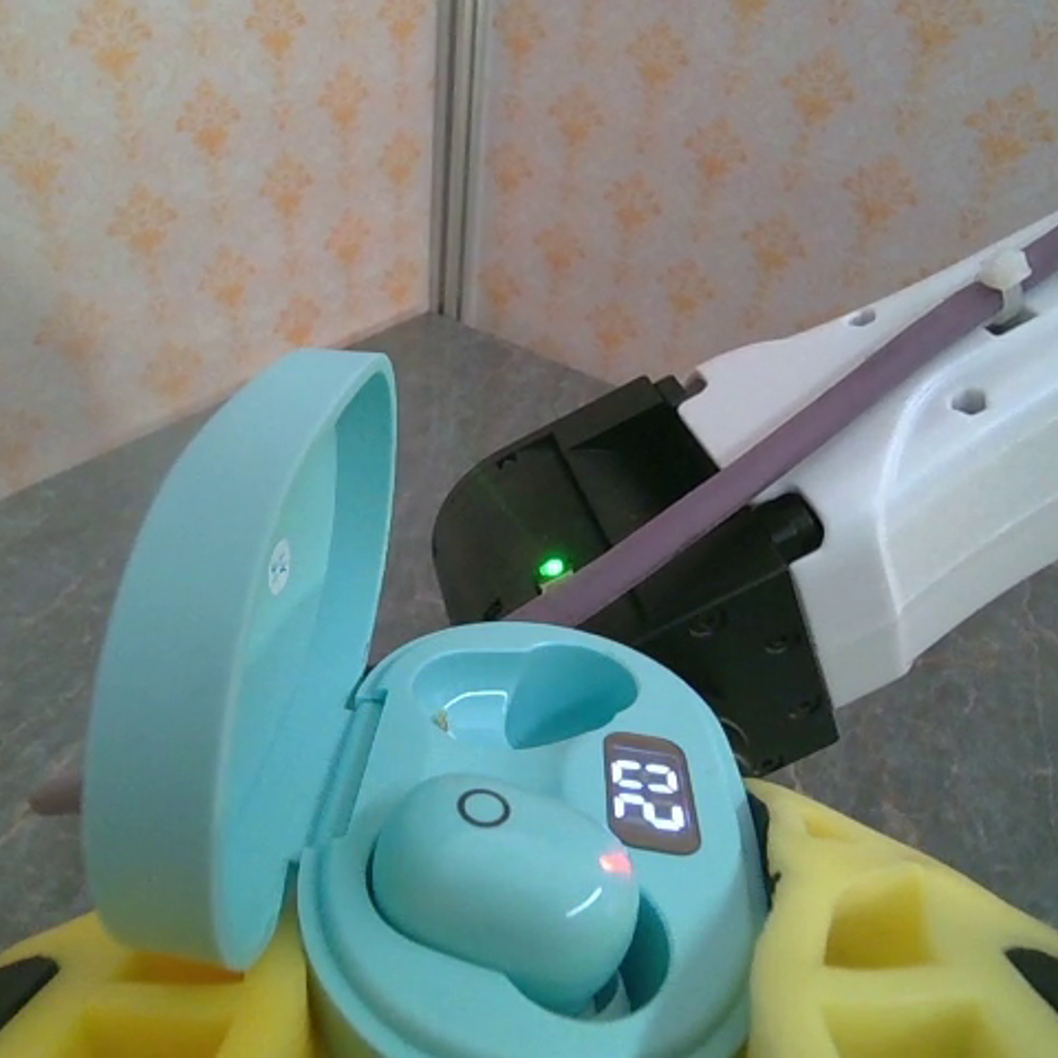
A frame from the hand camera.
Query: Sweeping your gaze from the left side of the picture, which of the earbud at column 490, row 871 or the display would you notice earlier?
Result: the earbud
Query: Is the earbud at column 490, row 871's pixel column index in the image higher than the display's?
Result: no
